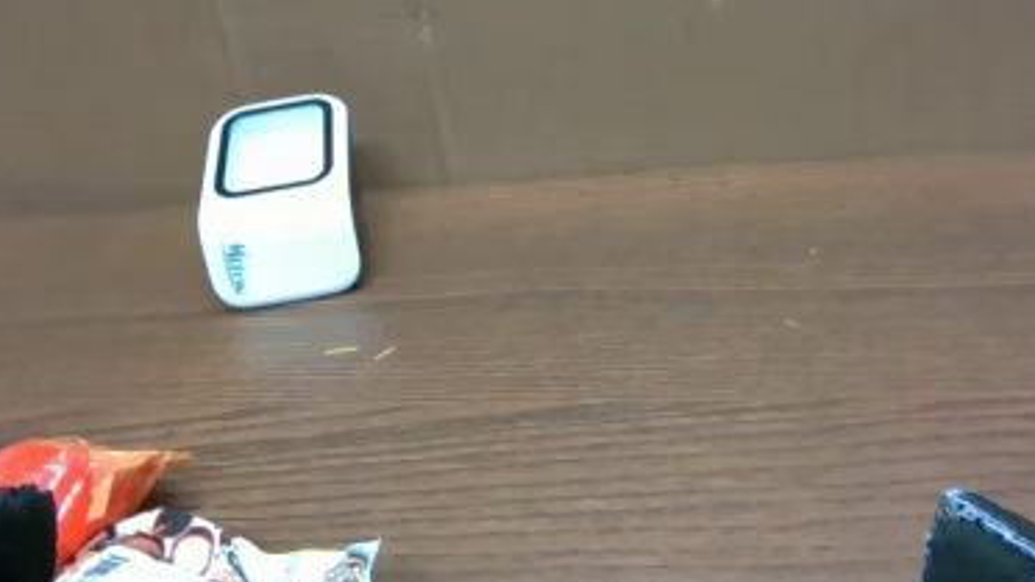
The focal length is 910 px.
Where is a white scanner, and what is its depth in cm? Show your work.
Pixel: (282, 204)
Opposite edges: (199, 210), (353, 193)
Span in pixels = √((353 - 199)² + (210 - 193)²) = 155 px
True span ≈ 9.2 cm
Depth = focal length × true span / span in pixels = 910 × 9.2 / 155 = 54.0 cm
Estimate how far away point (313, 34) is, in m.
0.637
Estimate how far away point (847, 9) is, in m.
0.564
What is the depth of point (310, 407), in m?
0.443
